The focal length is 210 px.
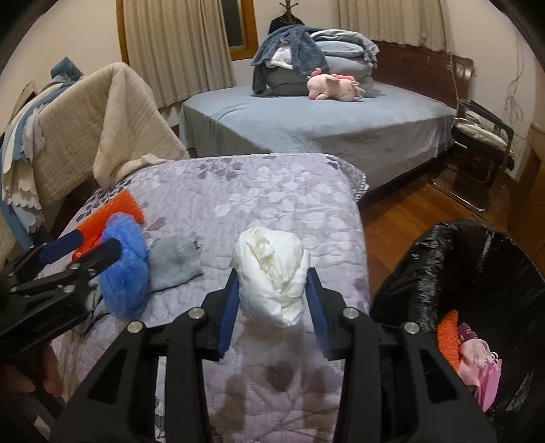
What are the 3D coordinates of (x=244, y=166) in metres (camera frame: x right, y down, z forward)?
(-0.051, -0.098, 0.347)

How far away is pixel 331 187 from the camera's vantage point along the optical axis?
0.28 m

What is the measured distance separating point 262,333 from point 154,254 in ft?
0.47

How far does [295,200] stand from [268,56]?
4.013 ft

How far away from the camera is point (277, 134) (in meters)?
0.57

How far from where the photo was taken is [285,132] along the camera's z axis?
56.5cm

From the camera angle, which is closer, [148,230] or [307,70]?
[148,230]

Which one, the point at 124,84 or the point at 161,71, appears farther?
the point at 161,71

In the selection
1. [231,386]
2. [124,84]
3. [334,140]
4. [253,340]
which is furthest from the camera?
[334,140]

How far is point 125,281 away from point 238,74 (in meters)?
2.73

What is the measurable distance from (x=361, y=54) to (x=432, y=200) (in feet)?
3.21

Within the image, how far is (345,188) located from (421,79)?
2.21 metres

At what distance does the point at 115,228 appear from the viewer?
157 mm

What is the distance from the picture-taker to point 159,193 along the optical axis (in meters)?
0.33

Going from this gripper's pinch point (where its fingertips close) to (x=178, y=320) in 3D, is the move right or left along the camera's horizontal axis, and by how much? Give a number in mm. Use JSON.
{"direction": "left", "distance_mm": 39}

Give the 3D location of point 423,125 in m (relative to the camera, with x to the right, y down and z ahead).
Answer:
(0.839, -0.551, 0.854)

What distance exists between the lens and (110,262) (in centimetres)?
11.8

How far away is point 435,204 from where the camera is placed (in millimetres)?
956

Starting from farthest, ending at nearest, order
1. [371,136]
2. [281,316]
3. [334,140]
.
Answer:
[371,136] → [334,140] → [281,316]

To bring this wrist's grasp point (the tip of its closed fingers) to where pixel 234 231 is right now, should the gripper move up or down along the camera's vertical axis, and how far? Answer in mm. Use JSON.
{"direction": "up", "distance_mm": 27}

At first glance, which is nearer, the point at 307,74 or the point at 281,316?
the point at 281,316

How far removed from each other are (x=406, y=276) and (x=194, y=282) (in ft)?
0.66

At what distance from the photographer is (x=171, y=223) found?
0.27m

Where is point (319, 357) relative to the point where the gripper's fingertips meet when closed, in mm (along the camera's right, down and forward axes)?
(33, 64, 2)

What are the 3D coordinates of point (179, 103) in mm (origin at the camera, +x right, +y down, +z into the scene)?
(-1091, -1389, 1952)

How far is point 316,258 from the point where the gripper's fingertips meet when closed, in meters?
0.08

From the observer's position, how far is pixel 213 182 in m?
0.33
